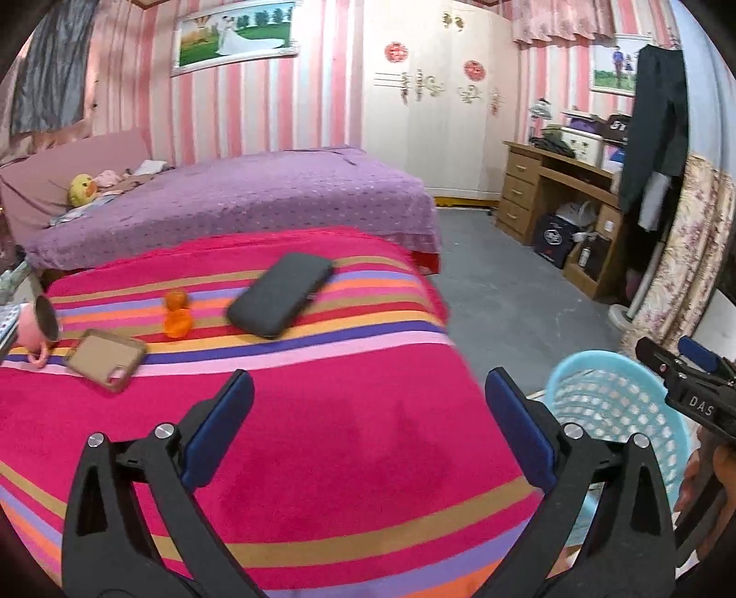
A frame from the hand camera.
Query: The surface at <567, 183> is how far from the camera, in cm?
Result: The camera is 134.4cm from the surface at <567, 183>.
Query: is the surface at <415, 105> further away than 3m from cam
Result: No.
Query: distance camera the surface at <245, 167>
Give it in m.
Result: Somewhere near 1.481m.
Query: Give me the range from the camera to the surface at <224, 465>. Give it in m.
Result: Estimated at 0.162m.
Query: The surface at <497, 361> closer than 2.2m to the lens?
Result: Yes.
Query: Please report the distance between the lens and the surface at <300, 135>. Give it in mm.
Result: The depth is 2465mm.
